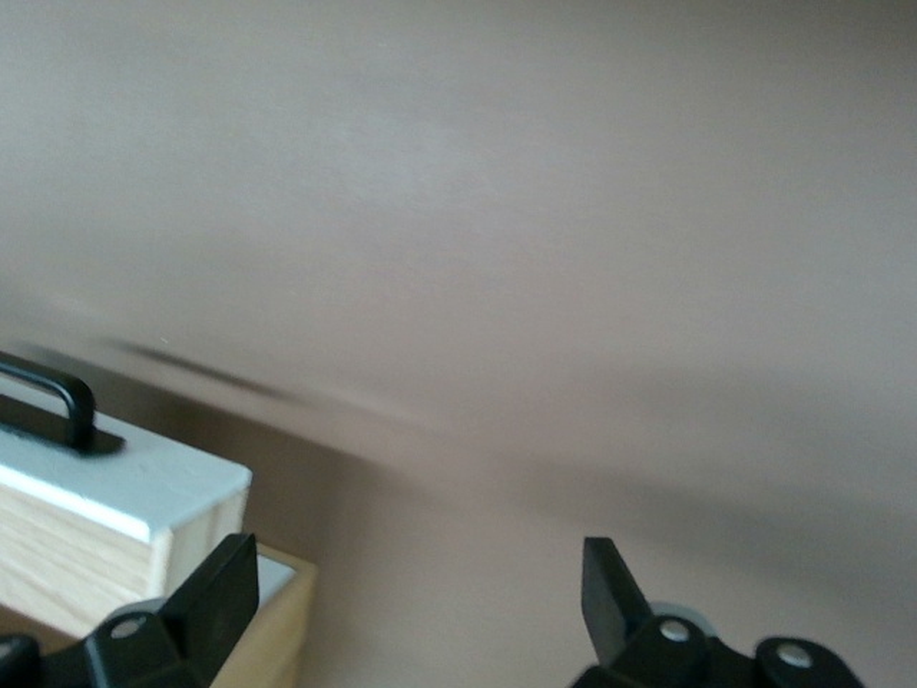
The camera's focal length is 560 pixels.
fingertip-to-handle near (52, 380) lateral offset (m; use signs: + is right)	-0.21
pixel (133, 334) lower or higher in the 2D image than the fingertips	higher
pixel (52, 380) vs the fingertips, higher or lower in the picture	higher
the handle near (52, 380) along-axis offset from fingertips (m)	0.14
